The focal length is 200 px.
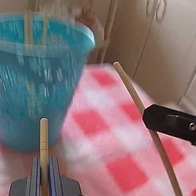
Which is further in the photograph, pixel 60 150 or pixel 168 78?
pixel 168 78

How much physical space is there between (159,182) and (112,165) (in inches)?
3.24

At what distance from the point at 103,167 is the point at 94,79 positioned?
0.238 meters

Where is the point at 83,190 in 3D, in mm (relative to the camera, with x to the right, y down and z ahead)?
(-13, 117, 236)

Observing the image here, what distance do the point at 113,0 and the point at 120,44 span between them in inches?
10.87

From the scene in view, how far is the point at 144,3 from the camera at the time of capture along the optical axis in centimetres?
95.4

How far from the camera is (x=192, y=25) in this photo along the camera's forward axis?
29.79 inches

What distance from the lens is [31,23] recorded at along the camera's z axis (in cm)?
25.1

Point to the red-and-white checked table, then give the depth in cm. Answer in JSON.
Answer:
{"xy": [123, 170], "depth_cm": 28.2}

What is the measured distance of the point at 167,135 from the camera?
14.86 inches

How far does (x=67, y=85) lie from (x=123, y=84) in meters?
0.291

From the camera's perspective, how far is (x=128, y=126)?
367 mm

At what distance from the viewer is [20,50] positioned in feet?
0.517

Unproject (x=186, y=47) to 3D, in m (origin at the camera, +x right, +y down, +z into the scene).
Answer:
(0.406, -0.223, 0.810)

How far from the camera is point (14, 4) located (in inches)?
33.93

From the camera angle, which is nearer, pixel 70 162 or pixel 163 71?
pixel 70 162

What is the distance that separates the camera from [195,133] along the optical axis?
0.398ft

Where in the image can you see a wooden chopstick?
[43,142]

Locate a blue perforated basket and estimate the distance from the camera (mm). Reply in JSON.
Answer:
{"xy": [33, 90], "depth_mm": 187}

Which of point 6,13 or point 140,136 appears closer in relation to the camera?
point 140,136
